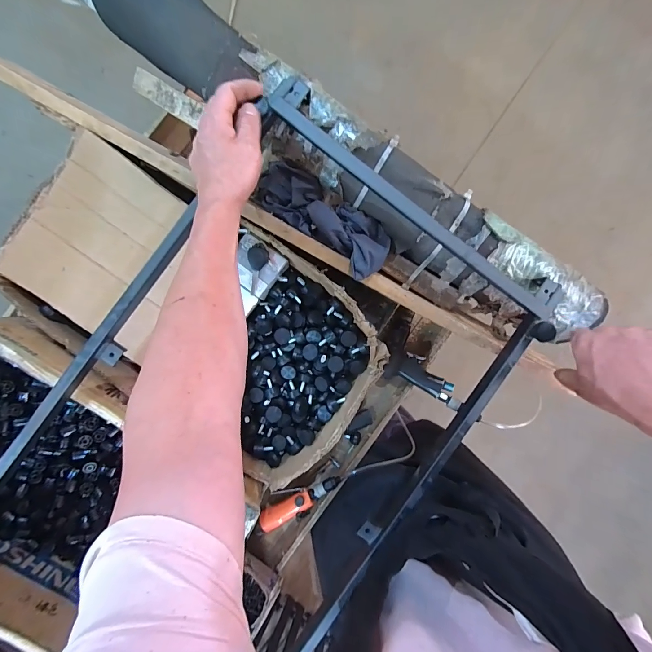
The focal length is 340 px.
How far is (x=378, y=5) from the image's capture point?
1.29 m

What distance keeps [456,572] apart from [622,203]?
1667 millimetres

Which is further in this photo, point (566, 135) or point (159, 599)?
point (566, 135)

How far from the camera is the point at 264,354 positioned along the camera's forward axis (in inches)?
24.43

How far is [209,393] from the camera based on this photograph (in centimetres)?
30.2

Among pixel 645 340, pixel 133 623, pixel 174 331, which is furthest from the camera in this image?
pixel 645 340

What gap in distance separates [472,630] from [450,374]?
46.4 cm

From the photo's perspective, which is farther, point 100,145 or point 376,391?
point 376,391

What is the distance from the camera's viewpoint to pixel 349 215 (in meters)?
0.51

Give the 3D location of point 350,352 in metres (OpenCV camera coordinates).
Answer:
(0.043, 0.047, 0.606)

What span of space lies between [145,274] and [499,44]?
1851 mm

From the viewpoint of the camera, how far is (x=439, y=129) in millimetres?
1664

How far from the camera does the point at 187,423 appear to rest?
0.923 feet

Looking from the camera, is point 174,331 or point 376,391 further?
point 376,391

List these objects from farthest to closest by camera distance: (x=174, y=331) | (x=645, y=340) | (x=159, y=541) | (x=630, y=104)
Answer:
(x=630, y=104) → (x=645, y=340) → (x=174, y=331) → (x=159, y=541)

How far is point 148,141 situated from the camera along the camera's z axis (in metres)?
0.55

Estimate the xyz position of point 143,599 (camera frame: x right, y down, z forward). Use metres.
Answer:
(-0.104, 0.156, 0.195)

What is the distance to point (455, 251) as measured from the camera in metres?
0.47

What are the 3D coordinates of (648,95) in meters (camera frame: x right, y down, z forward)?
(1.319, -0.942, 1.395)

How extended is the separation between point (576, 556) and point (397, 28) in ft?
7.21

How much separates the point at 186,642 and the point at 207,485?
84 mm

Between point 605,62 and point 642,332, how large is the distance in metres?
1.71

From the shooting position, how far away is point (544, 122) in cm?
146.8
